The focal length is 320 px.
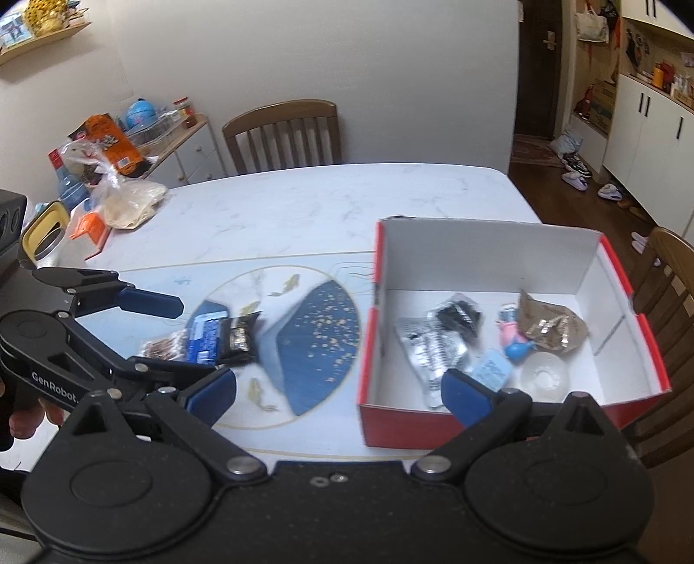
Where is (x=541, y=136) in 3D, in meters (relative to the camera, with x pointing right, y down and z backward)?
(1.769, -1.499, -2.200)

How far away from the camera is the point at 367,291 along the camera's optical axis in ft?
1.30

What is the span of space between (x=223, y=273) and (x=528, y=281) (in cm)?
41.1

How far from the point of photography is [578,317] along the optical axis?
29.3cm

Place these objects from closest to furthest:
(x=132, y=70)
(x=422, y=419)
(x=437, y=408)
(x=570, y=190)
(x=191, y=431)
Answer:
(x=191, y=431) < (x=422, y=419) < (x=437, y=408) < (x=132, y=70) < (x=570, y=190)

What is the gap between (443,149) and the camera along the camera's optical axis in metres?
1.11

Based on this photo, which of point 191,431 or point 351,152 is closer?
point 191,431

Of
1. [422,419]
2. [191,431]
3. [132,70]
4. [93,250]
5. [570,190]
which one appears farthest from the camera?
[570,190]

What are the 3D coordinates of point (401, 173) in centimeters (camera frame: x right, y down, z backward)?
(10.9, -24.8, -57.5)

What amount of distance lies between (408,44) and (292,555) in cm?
120.7

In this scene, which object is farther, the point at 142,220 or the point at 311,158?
the point at 311,158

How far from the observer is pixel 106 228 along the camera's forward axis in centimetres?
57.4

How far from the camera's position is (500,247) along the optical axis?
1.035 feet

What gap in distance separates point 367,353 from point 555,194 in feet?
7.34

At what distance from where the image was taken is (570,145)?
6.432ft

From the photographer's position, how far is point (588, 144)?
1779 millimetres

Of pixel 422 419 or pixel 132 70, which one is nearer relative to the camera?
pixel 422 419

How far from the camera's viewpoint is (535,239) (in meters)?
0.30

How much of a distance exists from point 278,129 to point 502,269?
1030 mm

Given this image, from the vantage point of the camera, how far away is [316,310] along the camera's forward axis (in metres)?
0.39

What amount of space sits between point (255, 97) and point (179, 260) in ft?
2.81

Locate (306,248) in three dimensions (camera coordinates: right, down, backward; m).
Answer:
(-0.054, -0.080, -0.463)

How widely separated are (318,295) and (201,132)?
1.03 meters
